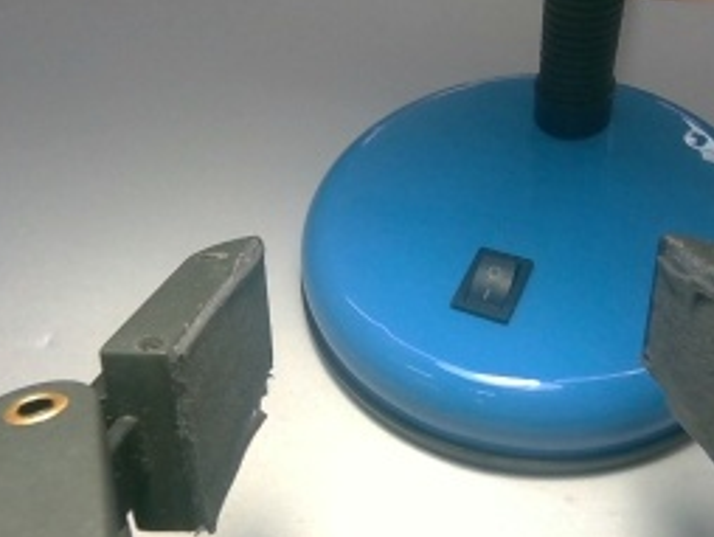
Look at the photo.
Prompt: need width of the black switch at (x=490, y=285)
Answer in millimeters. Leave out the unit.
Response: 14

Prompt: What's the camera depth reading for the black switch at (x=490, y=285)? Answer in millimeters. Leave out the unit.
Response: 157

